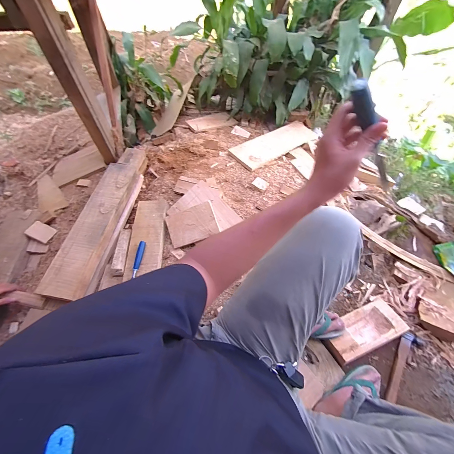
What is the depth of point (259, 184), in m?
1.107
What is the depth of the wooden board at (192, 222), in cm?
90.5
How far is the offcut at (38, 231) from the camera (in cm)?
93.7
